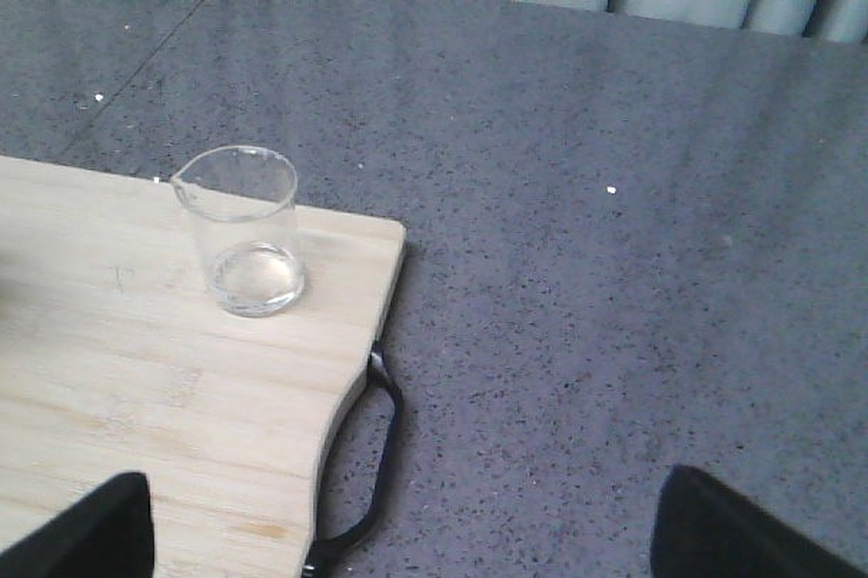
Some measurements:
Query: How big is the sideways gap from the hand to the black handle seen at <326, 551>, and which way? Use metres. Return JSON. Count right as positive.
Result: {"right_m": -0.031}
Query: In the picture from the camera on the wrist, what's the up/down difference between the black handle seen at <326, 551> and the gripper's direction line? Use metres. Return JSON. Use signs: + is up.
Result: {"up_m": -0.090}
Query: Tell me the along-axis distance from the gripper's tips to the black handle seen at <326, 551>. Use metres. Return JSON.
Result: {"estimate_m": 0.107}
